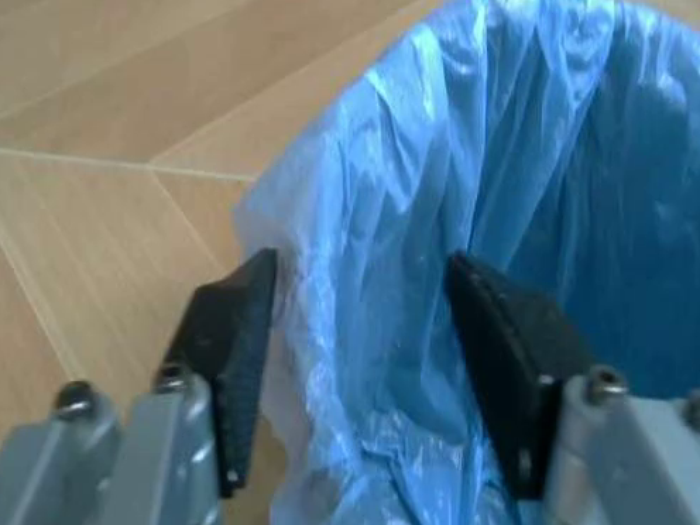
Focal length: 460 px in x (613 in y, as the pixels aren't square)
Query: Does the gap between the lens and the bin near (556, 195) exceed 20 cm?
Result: Yes.
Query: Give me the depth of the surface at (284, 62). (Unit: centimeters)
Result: 55.2 cm.
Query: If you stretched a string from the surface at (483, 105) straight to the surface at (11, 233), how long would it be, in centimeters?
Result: 40.7 cm.
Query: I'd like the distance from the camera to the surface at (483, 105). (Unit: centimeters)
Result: 19.2 cm.
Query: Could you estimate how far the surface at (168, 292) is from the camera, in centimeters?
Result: 38.2 cm.
